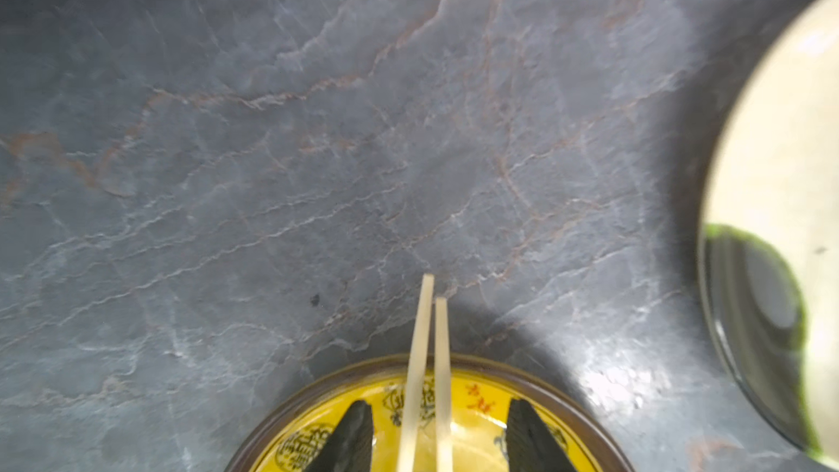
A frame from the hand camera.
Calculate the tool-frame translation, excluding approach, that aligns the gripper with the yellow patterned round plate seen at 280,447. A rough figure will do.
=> Left by 5 cm and down by 3 cm
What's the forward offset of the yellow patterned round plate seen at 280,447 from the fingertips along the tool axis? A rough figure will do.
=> 1 cm
